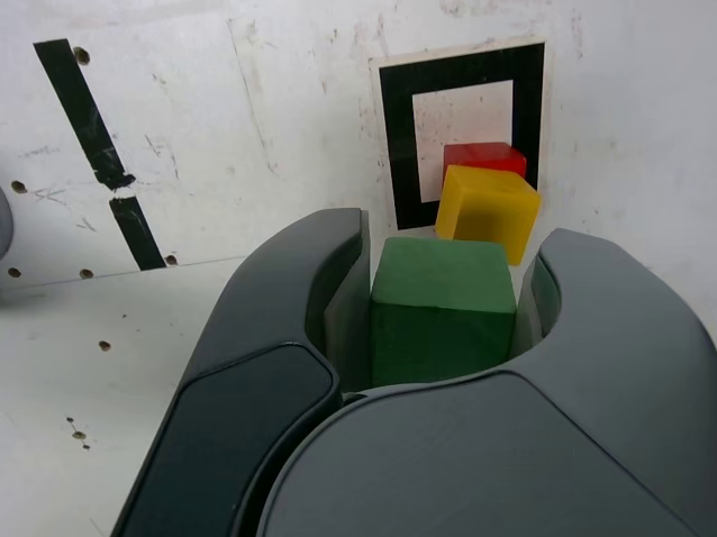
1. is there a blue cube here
no
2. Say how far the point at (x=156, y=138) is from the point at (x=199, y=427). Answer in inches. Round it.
10 in
